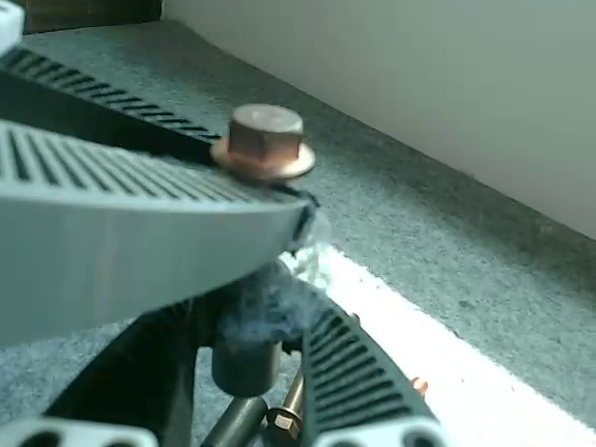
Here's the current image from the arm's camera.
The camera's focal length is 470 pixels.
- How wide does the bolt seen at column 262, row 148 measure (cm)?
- 2 centimetres
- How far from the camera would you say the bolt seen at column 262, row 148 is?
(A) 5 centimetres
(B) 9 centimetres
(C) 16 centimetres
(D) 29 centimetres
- (B)
